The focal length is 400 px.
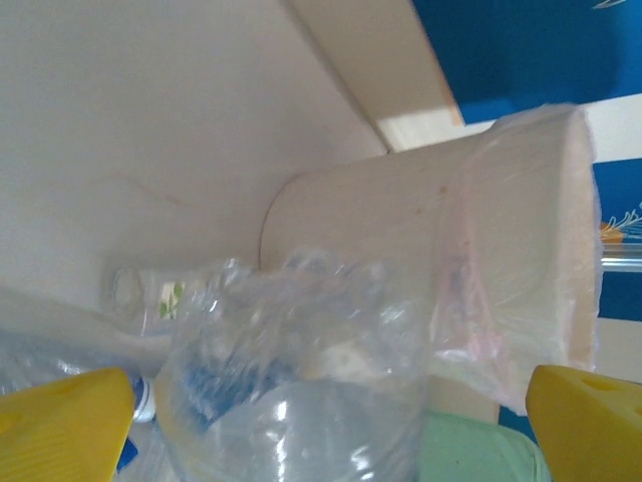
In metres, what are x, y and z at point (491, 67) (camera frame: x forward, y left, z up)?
(0.509, -0.221, 0.224)

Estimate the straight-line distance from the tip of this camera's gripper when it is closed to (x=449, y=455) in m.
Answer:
0.64

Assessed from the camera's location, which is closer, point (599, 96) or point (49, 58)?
point (49, 58)

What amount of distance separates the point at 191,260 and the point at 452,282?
0.24 meters

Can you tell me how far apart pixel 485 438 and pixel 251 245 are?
1.560ft

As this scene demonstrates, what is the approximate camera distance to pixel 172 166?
0.36m

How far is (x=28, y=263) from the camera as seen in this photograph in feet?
0.90

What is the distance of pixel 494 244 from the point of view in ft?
0.89

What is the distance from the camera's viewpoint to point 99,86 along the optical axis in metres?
0.31

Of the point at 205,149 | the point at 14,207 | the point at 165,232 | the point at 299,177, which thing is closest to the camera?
the point at 14,207

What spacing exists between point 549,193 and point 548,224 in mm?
22

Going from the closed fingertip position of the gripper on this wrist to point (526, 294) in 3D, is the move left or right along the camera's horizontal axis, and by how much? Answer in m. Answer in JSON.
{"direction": "right", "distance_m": 0.133}

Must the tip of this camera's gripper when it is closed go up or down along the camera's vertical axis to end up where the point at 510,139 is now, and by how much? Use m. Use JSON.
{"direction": "up", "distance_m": 0.112}

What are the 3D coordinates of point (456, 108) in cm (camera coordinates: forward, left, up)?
(58.8, -20.3, 19.7)

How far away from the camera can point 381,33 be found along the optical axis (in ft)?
1.68

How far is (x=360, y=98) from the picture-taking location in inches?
24.48

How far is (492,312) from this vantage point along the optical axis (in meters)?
0.27

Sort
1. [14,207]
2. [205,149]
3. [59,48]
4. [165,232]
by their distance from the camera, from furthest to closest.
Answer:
[205,149] → [165,232] → [59,48] → [14,207]

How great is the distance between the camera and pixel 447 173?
0.32 metres

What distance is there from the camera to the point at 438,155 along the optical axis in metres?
0.34

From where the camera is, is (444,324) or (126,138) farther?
(126,138)

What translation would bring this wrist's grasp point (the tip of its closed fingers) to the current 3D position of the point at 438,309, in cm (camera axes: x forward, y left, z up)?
(20.7, -8.8, -1.8)

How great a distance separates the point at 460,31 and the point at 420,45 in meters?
0.05

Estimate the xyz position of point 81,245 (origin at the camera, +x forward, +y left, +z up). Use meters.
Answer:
(0.302, 0.185, -0.004)

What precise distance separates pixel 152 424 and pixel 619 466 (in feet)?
1.18

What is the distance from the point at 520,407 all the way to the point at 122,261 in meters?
0.34
